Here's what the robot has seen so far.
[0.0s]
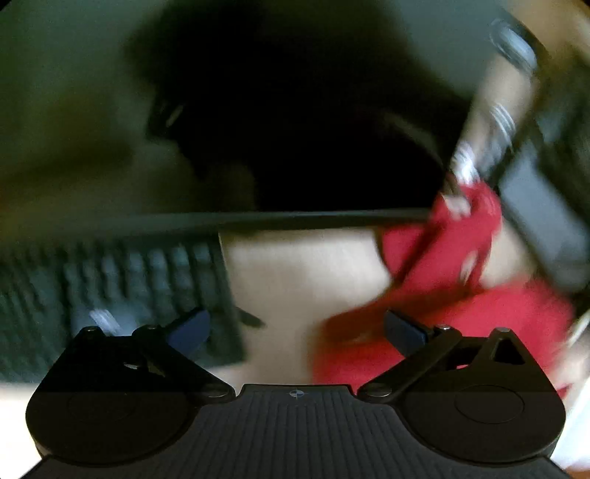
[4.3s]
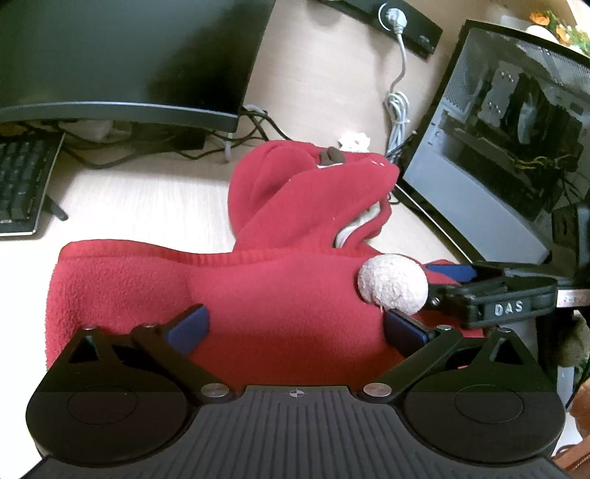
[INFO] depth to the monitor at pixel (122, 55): 6 inches
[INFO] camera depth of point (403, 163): 20 inches
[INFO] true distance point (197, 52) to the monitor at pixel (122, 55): 3 inches
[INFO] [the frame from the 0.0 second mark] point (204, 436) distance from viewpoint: 2 inches
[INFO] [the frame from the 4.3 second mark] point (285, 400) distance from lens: 2 inches
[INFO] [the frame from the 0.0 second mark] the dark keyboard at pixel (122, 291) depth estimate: 9 inches
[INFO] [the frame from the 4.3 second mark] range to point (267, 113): 17 inches
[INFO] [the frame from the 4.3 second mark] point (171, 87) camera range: 8 inches
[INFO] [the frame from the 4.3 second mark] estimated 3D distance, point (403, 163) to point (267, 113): 11 inches
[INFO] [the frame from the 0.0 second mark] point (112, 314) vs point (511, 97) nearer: point (112, 314)
